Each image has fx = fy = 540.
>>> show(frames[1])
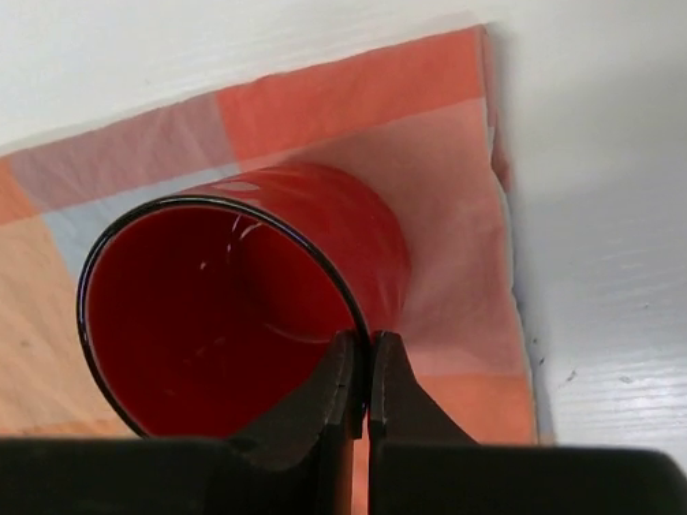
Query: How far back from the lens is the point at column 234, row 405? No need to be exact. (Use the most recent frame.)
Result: about 182 mm
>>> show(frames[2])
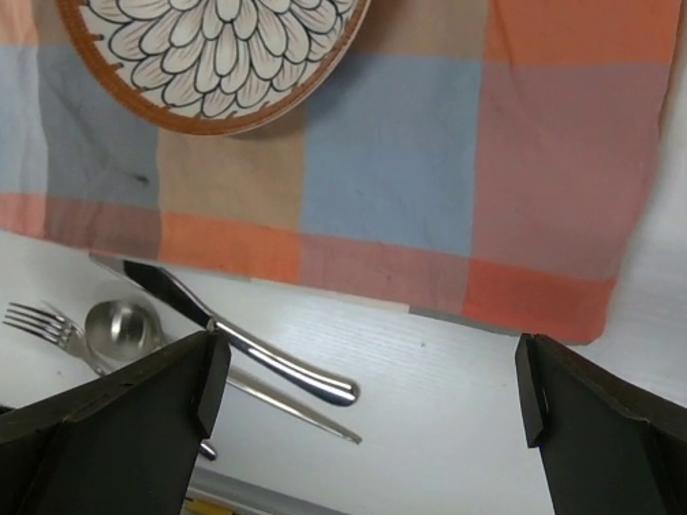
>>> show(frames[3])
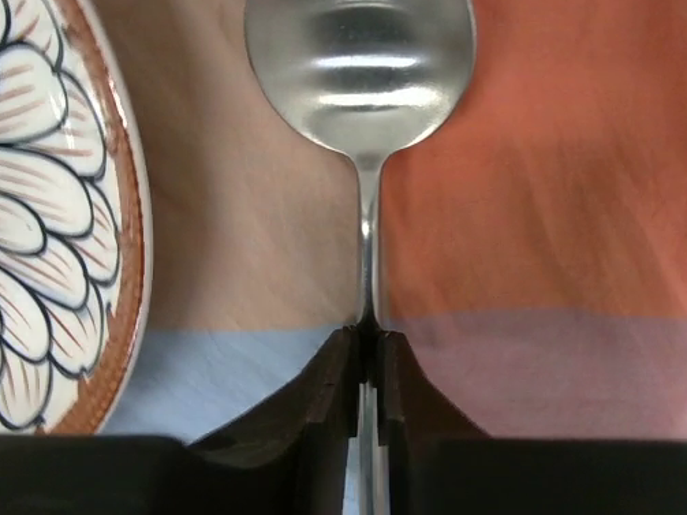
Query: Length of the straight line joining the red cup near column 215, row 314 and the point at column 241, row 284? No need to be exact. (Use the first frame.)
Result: about 21 mm
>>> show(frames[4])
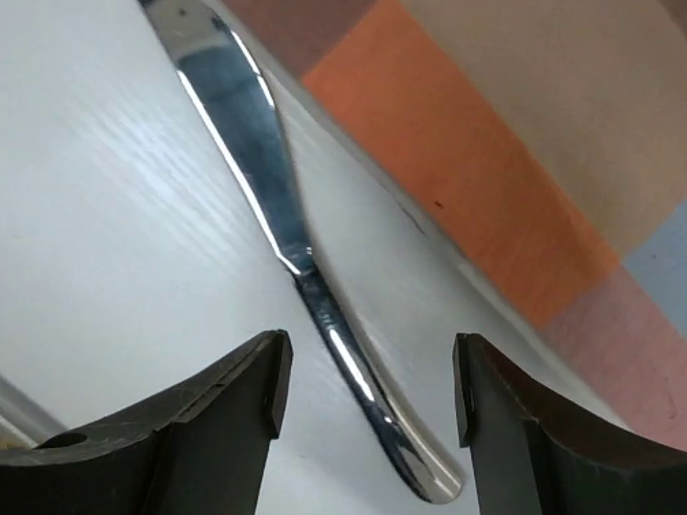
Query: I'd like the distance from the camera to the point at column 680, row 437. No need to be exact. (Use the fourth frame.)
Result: about 174 mm
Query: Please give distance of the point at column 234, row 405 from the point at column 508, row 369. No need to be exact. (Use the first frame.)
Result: about 103 mm
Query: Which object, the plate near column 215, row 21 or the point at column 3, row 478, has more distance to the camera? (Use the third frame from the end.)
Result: the plate near column 215, row 21
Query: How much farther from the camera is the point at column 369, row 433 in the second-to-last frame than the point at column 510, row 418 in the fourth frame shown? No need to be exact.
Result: 70 mm
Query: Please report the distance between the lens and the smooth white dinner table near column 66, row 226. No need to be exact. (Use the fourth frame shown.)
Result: about 187 mm
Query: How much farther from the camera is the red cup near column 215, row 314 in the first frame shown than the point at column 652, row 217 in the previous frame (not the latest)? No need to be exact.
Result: 72 mm
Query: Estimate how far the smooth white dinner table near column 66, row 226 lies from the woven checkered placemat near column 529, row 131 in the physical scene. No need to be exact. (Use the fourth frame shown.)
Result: about 152 mm
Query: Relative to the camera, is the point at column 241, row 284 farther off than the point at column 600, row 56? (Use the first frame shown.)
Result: yes
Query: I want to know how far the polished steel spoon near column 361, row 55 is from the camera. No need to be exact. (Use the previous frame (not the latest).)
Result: about 122 mm
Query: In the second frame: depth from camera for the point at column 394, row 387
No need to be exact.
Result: about 337 mm
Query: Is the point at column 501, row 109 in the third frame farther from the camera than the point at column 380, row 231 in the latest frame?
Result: no
